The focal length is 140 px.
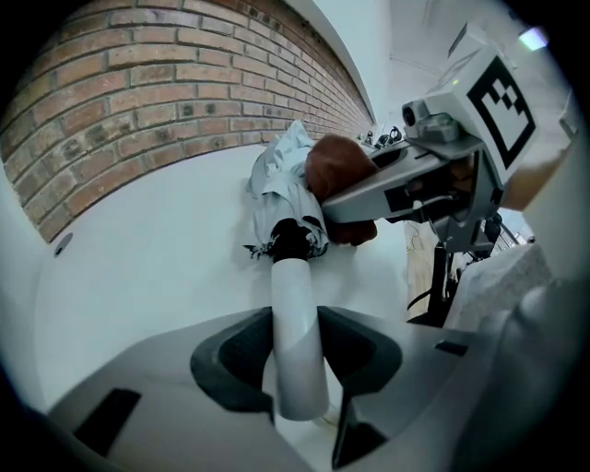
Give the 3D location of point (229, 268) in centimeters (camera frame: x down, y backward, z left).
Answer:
(3.3, -13.6, 7.1)

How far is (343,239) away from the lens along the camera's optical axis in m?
0.142

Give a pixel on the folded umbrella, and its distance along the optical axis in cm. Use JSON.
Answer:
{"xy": [284, 181], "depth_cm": 13.4}

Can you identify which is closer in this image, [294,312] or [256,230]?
[294,312]

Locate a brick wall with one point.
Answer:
[166,101]

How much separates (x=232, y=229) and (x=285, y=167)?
0.340 feet

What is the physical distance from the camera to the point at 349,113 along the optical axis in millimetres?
1360

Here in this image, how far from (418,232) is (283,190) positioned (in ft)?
8.469

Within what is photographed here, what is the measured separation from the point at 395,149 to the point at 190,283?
0.798 ft

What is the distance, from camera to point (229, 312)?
10.6 cm

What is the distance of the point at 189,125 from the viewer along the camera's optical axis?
0.957 ft

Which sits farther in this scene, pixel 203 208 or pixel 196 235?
pixel 203 208

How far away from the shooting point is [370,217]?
0.104m

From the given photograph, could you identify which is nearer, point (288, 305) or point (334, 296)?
point (288, 305)

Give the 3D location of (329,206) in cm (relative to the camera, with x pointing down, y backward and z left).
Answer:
(-2.7, -11.9, -2.9)

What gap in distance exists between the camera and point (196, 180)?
0.842ft

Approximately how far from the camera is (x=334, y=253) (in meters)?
0.174

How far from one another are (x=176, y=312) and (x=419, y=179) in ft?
0.723

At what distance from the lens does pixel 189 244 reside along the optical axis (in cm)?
14.5
